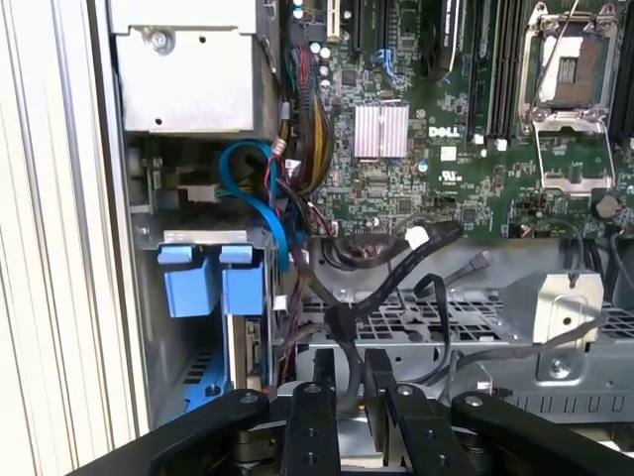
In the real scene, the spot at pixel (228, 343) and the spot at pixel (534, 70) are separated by thirty-two centimetres, point to point.
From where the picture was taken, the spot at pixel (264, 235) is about twenty-four centimetres away.
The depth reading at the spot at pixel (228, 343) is twenty-four centimetres.
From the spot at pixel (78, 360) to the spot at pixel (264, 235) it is twenty-nine centimetres.
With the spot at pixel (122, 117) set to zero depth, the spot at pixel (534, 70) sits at thirteen centimetres.
